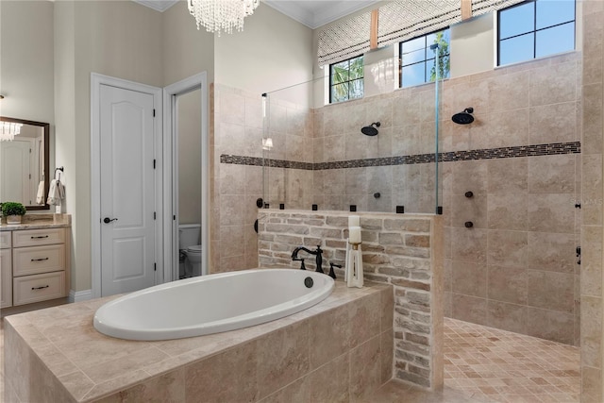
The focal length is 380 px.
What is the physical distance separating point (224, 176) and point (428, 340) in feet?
7.00

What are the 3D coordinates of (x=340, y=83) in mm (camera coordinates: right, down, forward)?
(316, -975, 3148)

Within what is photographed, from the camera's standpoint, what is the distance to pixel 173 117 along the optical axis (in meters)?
4.09

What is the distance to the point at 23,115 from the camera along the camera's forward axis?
367 centimetres

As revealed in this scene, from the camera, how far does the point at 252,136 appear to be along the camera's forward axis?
3639 millimetres

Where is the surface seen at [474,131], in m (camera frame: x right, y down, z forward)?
(1.42, -0.58, 3.15)

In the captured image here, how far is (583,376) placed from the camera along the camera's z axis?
1744mm

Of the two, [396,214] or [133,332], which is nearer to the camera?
[133,332]

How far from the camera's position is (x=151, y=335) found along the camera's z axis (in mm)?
1489

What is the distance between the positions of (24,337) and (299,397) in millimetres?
1162

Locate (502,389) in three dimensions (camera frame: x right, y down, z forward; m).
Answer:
(1.15, 1.08, 2.18)

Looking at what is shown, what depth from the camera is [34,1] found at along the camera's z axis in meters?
3.73

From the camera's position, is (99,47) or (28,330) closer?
(28,330)

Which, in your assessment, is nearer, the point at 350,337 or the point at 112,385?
the point at 112,385

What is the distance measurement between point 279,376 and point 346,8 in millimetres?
3756

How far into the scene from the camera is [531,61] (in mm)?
2852

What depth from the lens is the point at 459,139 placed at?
3.24 m

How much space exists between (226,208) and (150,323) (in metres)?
1.51

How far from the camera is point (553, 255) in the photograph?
2779 millimetres

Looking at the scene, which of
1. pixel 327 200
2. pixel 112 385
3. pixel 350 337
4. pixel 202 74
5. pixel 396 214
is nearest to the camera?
pixel 112 385

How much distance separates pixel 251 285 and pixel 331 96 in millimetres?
1602

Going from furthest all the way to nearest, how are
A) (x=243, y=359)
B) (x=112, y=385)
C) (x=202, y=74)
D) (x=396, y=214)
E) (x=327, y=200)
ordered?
(x=202, y=74) → (x=327, y=200) → (x=396, y=214) → (x=243, y=359) → (x=112, y=385)

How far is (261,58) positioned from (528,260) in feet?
9.73
